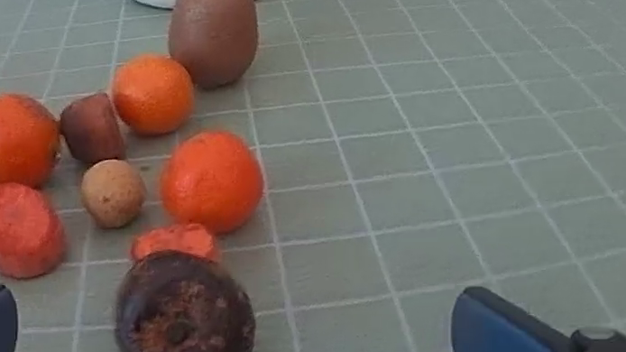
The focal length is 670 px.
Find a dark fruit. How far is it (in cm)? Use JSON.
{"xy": [185, 337], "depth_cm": 18.6}
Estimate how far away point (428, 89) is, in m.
0.340
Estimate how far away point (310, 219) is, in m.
0.261
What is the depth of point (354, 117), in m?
0.322
